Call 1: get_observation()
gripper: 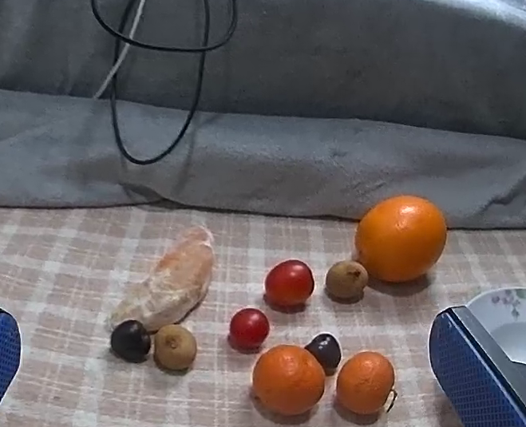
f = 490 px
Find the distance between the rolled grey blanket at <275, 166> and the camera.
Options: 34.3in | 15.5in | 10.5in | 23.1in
15.5in
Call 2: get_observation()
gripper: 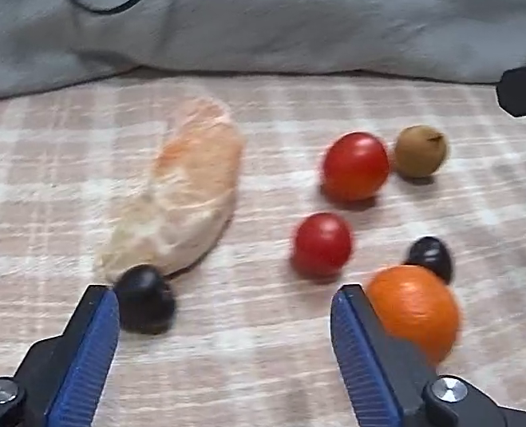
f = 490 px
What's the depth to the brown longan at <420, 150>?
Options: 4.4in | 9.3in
9.3in
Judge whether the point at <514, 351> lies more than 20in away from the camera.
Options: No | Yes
No
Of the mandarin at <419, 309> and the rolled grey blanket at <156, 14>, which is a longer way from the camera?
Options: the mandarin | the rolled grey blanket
the rolled grey blanket
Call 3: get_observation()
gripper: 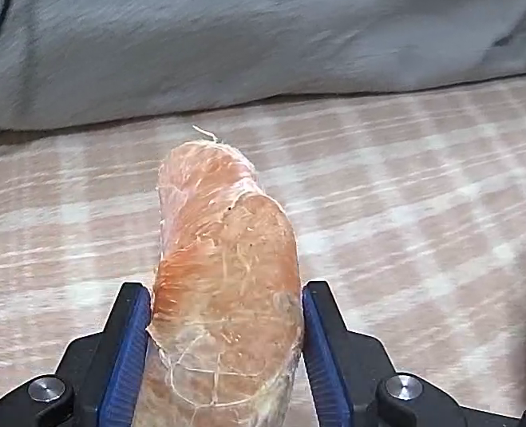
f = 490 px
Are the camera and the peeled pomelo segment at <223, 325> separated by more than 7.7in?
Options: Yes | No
No
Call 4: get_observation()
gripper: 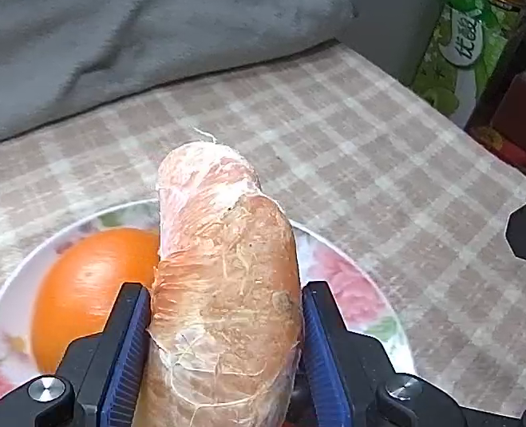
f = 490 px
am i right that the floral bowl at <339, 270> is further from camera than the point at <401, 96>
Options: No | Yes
No
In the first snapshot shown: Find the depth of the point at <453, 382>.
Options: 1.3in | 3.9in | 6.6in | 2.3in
3.9in
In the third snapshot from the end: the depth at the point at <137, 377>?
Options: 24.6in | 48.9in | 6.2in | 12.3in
6.2in
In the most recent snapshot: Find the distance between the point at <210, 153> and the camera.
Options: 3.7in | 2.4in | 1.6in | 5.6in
5.6in
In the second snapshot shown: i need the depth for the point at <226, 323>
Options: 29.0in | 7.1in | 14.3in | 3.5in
7.1in
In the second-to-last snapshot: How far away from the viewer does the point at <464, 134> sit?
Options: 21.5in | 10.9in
10.9in
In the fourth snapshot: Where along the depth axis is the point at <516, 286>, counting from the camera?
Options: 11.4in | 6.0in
11.4in
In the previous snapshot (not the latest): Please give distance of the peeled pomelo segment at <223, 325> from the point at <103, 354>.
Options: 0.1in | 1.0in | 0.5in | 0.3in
1.0in
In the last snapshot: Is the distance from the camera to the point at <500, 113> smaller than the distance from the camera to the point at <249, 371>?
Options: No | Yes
No
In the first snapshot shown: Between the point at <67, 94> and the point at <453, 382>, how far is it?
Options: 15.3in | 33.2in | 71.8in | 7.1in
15.3in
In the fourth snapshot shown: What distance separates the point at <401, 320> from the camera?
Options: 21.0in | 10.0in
10.0in
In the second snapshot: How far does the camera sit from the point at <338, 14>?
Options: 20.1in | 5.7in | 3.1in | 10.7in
10.7in
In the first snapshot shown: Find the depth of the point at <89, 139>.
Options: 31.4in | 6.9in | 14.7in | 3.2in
14.7in
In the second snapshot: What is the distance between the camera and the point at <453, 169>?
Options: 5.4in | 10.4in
10.4in
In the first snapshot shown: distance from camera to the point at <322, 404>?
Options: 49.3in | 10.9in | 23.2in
10.9in
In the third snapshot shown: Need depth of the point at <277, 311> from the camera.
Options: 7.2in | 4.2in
4.2in
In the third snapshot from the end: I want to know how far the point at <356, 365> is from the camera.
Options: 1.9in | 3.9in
3.9in
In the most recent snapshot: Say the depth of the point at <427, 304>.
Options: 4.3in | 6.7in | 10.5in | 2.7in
10.5in
